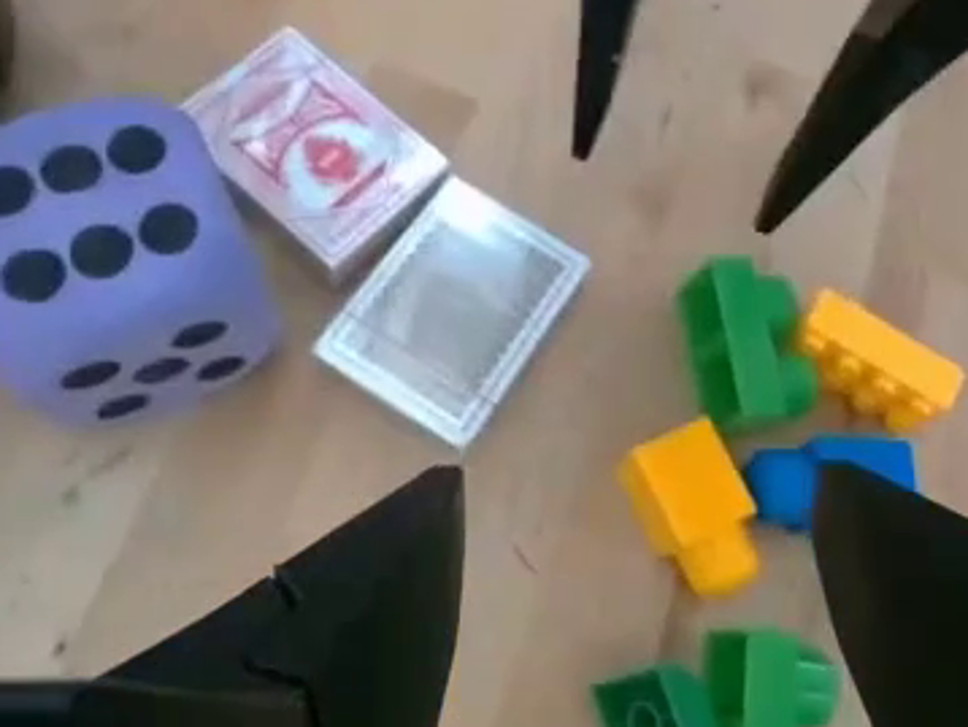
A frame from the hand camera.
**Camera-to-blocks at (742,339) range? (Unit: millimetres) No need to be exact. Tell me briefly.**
The scene depth at the blocks at (742,339) is 326 mm.

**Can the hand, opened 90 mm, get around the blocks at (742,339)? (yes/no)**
yes

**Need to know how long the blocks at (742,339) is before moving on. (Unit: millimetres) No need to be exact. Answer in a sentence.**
The longest measurement of the blocks at (742,339) is around 67 mm.

